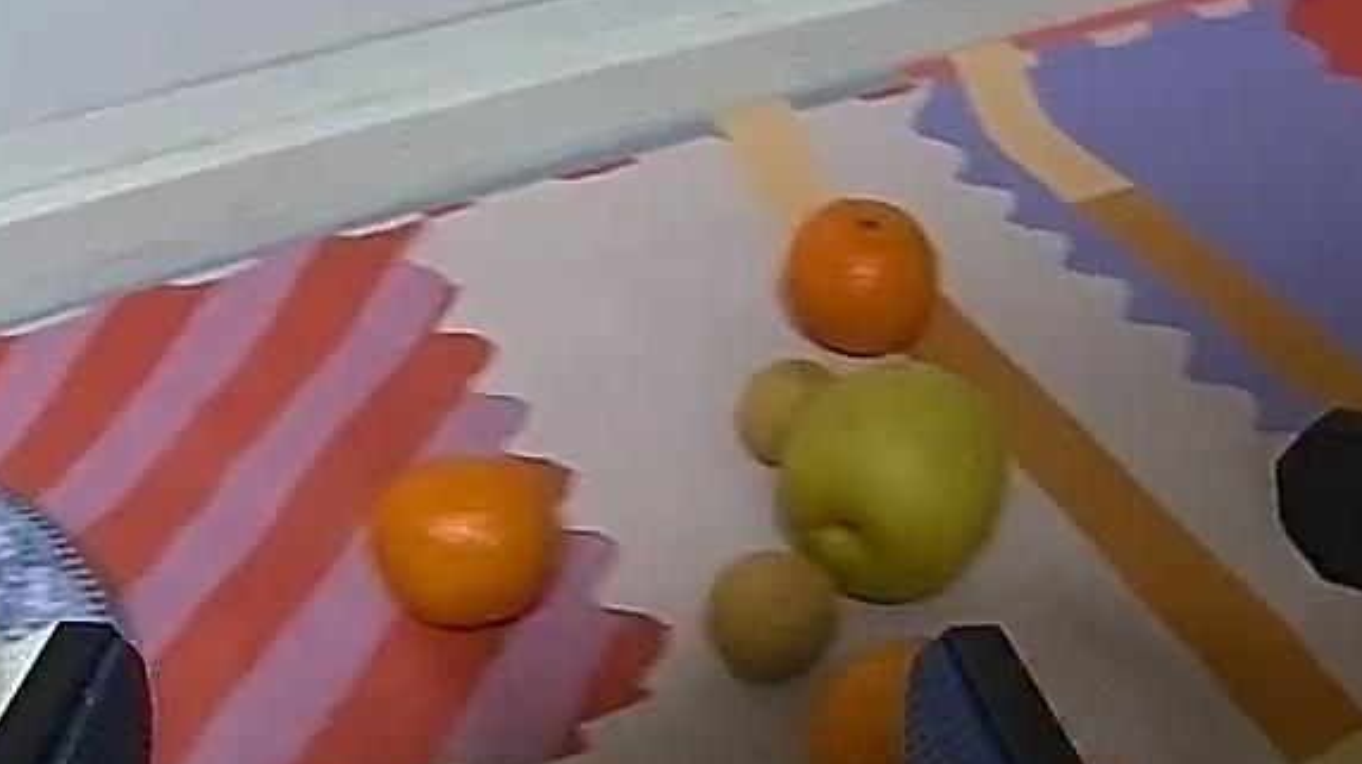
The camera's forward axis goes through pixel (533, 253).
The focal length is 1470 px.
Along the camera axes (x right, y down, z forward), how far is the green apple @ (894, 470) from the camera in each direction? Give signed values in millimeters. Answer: (74, 39, 286)
